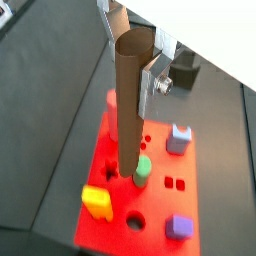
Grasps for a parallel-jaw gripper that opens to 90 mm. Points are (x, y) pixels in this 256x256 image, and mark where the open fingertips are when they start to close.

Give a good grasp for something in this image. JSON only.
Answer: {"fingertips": [[77, 200], [118, 208]]}

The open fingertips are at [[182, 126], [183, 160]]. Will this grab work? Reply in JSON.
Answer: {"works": true}

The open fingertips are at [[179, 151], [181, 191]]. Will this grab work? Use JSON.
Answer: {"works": false, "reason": "misses"}

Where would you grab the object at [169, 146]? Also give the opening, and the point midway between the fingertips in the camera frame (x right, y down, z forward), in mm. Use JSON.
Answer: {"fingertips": [[168, 123], [187, 162]], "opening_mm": 81, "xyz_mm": [117, 21, 350]}

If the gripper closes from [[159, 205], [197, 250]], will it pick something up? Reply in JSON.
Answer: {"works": true}

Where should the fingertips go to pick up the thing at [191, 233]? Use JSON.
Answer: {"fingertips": [[176, 247], [177, 211]]}

